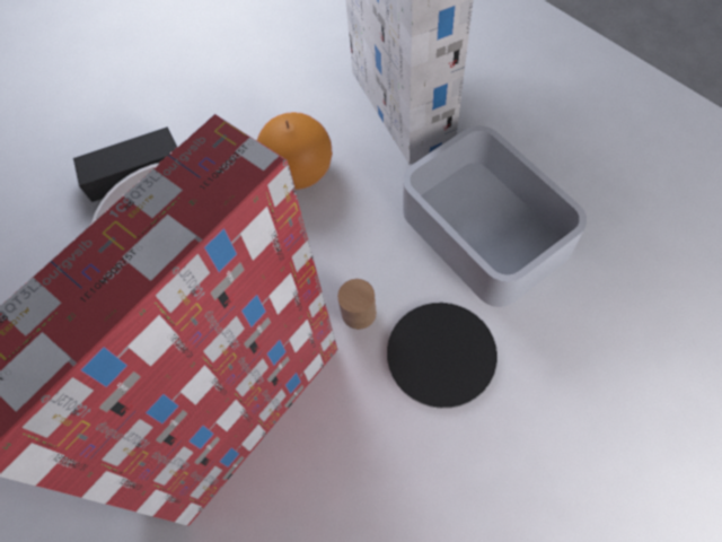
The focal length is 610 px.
Between the surface at (264, 54) and the bin located at (491, 215), the more distant from the lens is the surface at (264, 54).
The distance between the lens and the cylinder located at (357, 304) is 559 mm.
The estimated depth of the box located at (166, 334) from the camera is 321 mm.
